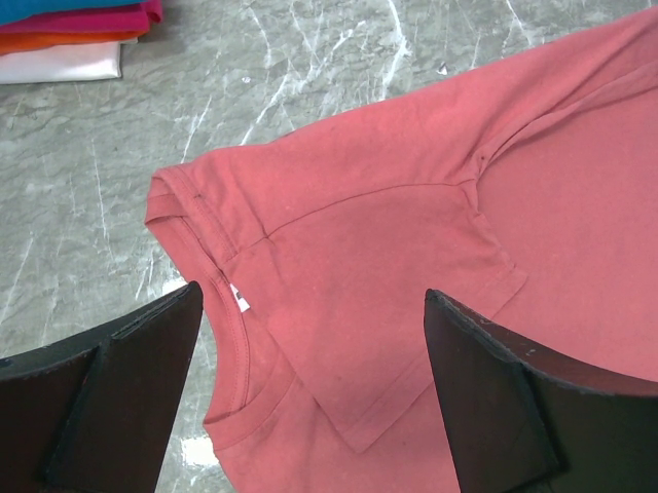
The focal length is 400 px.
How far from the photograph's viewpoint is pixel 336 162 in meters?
0.34

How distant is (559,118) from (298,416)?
32.9 cm

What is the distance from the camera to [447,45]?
1.205 feet

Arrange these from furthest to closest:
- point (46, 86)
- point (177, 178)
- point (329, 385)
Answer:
point (46, 86) → point (177, 178) → point (329, 385)

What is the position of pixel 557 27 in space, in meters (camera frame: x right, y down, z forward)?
(0.216, -0.208, 0.373)

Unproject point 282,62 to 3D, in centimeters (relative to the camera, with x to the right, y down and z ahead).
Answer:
(-4.1, -16.9, 36.1)

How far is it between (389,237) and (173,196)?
180 mm

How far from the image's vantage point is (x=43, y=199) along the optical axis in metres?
0.34

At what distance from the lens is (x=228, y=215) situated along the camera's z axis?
0.33 meters

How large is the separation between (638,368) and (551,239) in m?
0.12

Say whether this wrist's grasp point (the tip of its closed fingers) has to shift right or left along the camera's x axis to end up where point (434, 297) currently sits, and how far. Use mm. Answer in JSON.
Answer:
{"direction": "right", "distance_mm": 42}

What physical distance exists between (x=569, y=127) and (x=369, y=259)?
214 millimetres

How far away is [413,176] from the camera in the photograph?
33.7 centimetres

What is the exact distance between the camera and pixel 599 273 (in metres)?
0.33

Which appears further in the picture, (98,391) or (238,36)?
(238,36)

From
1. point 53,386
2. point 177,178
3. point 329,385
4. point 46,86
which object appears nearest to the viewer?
point 53,386

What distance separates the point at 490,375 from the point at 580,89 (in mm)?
367

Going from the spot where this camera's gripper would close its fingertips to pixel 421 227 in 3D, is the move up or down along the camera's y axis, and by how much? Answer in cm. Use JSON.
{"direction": "up", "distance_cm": 3.5}

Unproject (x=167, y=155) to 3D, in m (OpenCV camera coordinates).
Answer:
(-0.138, -0.080, 0.344)

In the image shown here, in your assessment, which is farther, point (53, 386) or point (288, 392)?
point (288, 392)

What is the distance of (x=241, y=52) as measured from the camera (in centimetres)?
36.2

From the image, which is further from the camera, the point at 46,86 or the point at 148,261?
the point at 46,86

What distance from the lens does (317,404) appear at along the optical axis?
30.8 cm

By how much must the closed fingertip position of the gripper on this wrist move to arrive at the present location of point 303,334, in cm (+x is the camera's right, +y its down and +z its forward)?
(-1.3, 4.9, 16.7)

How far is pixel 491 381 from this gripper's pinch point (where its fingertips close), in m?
0.07

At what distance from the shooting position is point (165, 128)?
348mm

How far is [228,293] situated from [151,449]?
21.3cm
